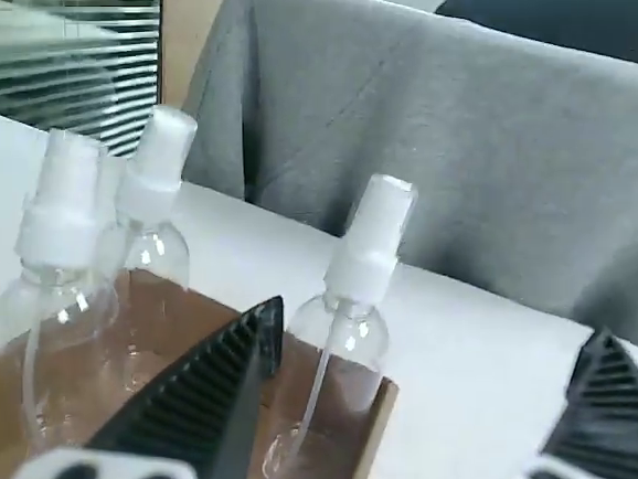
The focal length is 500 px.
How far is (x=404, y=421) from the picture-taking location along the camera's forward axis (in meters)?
0.29

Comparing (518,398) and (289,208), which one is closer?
(518,398)

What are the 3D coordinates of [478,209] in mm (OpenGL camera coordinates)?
(125, 24, -398)

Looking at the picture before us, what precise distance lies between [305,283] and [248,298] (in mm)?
49

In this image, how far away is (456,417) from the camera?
298mm

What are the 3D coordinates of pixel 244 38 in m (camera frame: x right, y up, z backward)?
(-0.061, 0.164, -0.407)

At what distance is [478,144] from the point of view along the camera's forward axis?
369 millimetres

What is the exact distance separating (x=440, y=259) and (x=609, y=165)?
0.14 m

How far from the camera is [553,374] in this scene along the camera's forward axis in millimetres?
348

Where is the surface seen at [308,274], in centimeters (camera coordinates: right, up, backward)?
(-0.8, -2.8, -39.6)

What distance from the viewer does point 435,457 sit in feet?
0.89

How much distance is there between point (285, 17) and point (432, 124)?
14.0cm

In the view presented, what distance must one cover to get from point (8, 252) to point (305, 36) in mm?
271

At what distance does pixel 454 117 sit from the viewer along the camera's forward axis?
14.32 inches

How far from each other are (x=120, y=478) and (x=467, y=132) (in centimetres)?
34.3

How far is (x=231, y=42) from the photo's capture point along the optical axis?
1.341 ft

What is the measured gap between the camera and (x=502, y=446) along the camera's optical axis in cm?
28.6

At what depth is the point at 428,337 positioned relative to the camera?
1.178 ft

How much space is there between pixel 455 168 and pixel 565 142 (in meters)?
0.07
